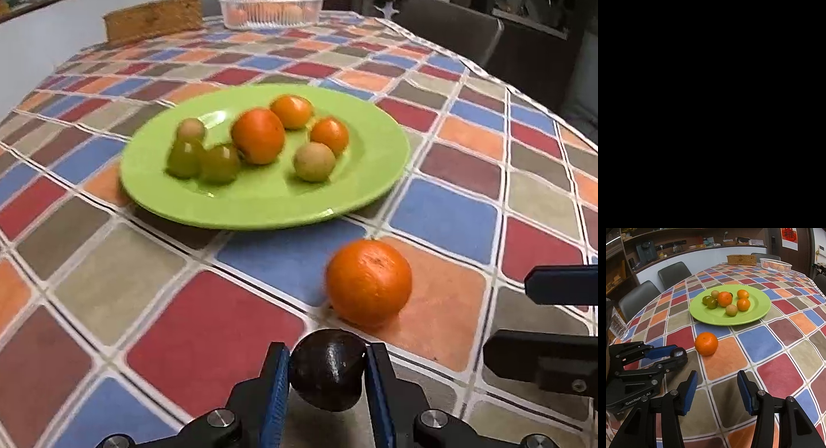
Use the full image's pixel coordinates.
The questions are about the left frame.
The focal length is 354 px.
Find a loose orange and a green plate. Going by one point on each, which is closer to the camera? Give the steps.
Loose orange: at (369, 281), depth ≈ 14.6 cm
Green plate: at (359, 184), depth ≈ 21.7 cm
Comparison: 14.6 < 21.7
Closer: loose orange
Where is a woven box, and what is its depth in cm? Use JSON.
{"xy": [154, 19], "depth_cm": 63.4}
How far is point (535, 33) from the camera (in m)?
1.64
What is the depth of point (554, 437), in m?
0.13
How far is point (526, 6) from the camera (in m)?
1.89
